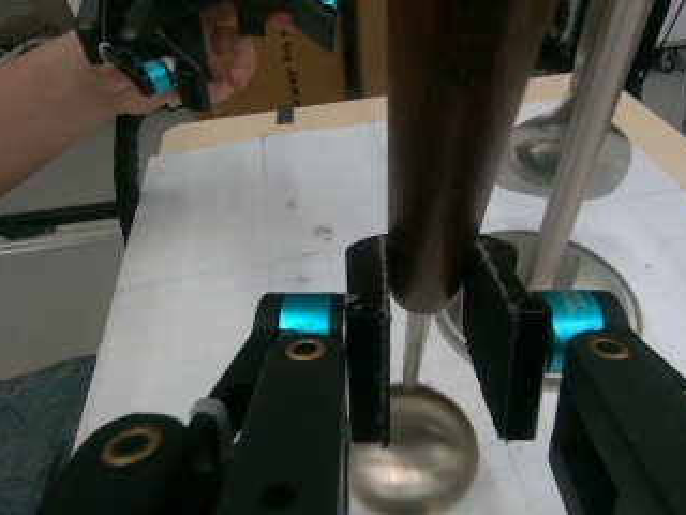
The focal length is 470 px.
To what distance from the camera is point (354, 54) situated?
67.24 inches

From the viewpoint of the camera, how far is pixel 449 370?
0.299 meters

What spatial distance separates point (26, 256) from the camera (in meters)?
1.363

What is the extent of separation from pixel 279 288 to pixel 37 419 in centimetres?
21.8

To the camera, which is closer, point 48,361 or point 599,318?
point 599,318

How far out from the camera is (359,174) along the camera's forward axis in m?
0.463

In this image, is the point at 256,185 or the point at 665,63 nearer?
the point at 256,185

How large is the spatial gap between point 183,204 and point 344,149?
6.73 inches

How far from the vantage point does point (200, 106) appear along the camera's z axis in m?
0.245

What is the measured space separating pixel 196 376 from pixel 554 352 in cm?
28.4

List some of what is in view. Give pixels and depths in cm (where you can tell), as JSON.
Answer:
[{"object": "dark handle", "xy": [451, 140], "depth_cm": 6.3}, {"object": "bowl", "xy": [412, 460]}]

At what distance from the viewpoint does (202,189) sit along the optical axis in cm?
46.6

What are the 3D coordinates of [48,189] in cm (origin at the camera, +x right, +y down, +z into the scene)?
(-95.6, -22.0, 158.8)

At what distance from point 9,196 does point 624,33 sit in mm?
1831

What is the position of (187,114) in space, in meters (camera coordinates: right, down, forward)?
(-0.603, -0.557, 1.868)

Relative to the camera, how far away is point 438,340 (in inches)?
12.42

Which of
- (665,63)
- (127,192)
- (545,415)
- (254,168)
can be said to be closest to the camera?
(545,415)

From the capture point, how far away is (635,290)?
329 mm
